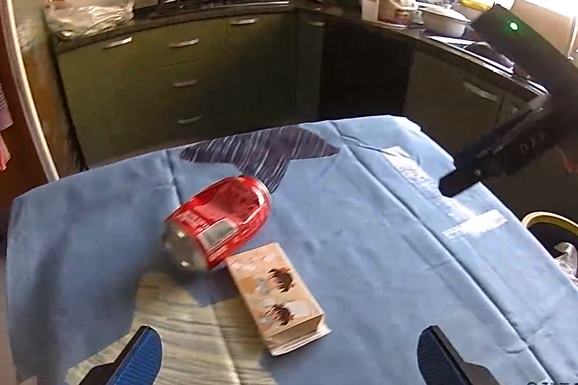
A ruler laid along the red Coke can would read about 12.0 centimetres.
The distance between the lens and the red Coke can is 32.5 centimetres.
